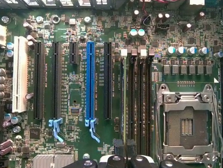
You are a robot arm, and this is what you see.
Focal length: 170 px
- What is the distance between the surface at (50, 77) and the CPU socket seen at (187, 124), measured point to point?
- 0.175 m.
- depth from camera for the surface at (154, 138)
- 0.204 m.
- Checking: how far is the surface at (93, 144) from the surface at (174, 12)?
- 0.190 m.
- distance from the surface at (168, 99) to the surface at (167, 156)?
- 0.066 m.
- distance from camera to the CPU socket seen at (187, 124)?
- 0.203 m.
